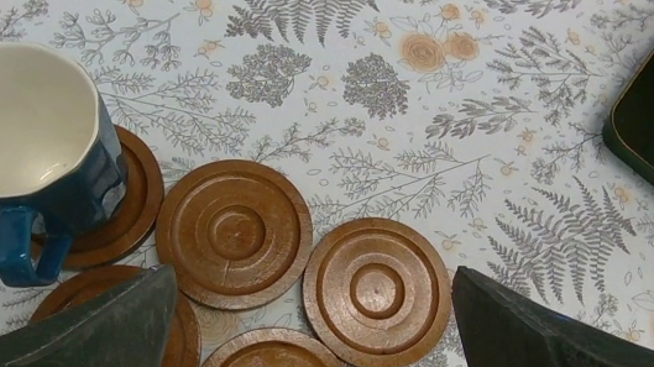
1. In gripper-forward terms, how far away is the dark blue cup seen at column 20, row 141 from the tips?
0.125 metres.
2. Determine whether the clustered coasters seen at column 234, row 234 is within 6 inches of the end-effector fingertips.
no
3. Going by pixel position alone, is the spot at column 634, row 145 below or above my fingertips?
The spot at column 634, row 145 appears above the fingertips in the picture.
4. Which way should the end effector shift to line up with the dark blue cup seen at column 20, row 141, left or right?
Left, judging by the image.
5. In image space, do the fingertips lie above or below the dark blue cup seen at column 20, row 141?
The fingertips appear below the dark blue cup seen at column 20, row 141 in the image.
